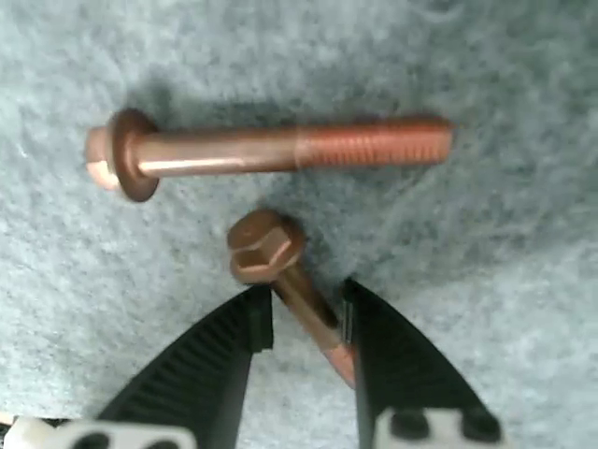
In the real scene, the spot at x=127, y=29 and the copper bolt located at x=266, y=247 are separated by 53 millimetres, point to point.
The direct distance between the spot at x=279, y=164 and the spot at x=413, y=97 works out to 30 millimetres.
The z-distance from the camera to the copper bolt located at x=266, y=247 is 95 millimetres.
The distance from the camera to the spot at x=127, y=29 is 86 millimetres.
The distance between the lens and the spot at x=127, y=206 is 118 millimetres.
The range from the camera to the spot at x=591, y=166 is 85 millimetres.
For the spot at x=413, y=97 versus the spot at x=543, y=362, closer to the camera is the spot at x=413, y=97.
